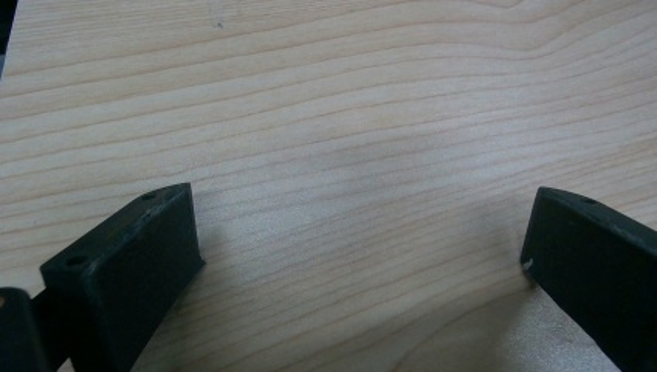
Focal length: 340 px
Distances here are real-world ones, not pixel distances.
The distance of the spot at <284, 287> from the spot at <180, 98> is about seventy-seven millimetres.
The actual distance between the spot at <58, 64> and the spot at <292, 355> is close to one hundred thirty-five millimetres.
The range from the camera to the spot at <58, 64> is one hundred twenty-six millimetres.
